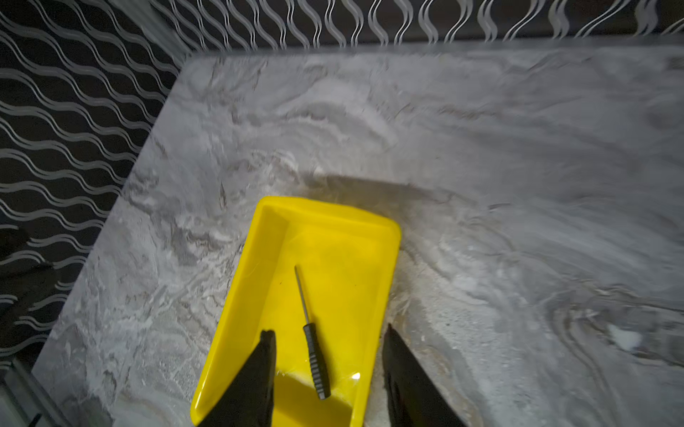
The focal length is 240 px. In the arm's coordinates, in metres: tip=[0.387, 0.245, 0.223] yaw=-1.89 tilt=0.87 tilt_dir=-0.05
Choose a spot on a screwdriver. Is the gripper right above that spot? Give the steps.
Screwdriver: at (319, 369)
Where the gripper would land: (391, 323)
Error right in the picture ≈ -0.085 m
Error up in the picture ≈ -0.048 m
Picture right, in the arm's axes = (cos(yaw), sin(yaw)) = (cos(-1.89), sin(-1.89)) = (-0.314, -0.949)
Picture up, in the arm's axes = (-sin(yaw), cos(yaw)) = (0.949, -0.314)
Move = error right × picture right + error up × picture up = -0.085 × (-0.314, -0.949) + (-0.048) × (0.949, -0.314) = (-0.019, 0.096) m
New position = tip + move = (0.387, 0.245) + (-0.019, 0.096) = (0.368, 0.341) m
Distance to move = √((-0.019)² + 0.096²) = 0.098 m
Lined up (within 0.02 m)? 0.098 ≥ 0.02, so no
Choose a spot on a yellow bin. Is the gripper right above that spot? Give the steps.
Yellow bin: at (340, 242)
Where the gripper would land: (391, 323)
Error right in the picture ≈ -0.062 m
Error up in the picture ≈ 0.095 m
Picture right, in the arm's axes = (cos(yaw), sin(yaw)) = (cos(-1.89), sin(-1.89)) = (-0.314, -0.949)
Picture up, in the arm's axes = (-sin(yaw), cos(yaw)) = (0.949, -0.314)
Move = error right × picture right + error up × picture up = -0.062 × (-0.314, -0.949) + 0.095 × (0.949, -0.314) = (0.110, 0.029) m
New position = tip + move = (0.387, 0.245) + (0.110, 0.029) = (0.497, 0.274) m
Distance to move = √(0.110² + 0.029²) = 0.114 m
Lined up (within 0.02 m)? 0.114 ≥ 0.02, so no
